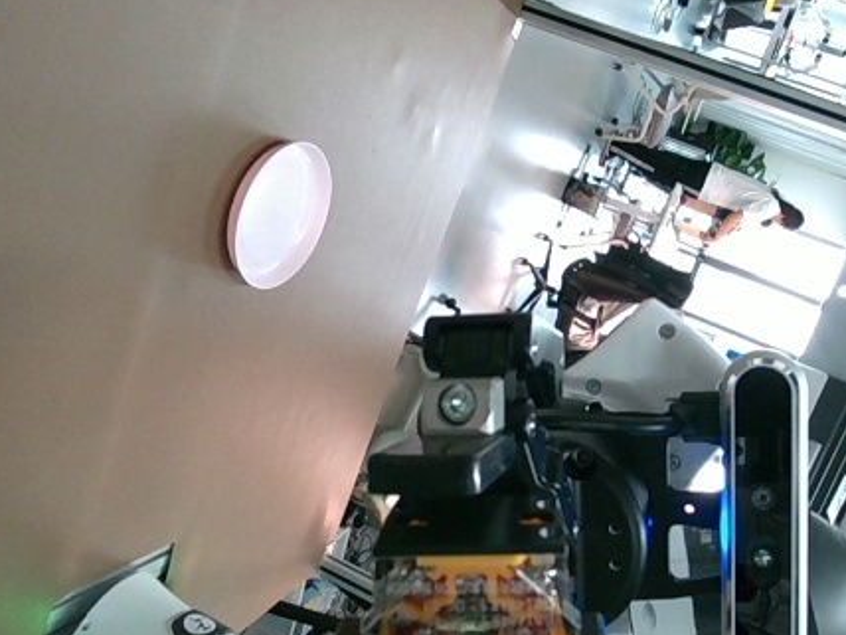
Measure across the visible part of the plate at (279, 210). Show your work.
Real size ≈ 18.1 cm
Opposite edges: (254, 285), (302, 142)
Size in pixels = √((302 - 254)² + (285 - 142)²) = 151 px
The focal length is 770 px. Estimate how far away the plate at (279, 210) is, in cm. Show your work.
Distance from the camera = focal length × real size / size in pixels = 770 × 18.1 / 151 = 92.3 cm
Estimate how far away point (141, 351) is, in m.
0.802
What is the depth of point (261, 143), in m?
0.853
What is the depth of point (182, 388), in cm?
89.7
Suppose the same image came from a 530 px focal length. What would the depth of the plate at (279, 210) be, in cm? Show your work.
Distance from the camera = focal length × real size / size in pixels = 530 × 18.1 / 151 = 63.5 cm
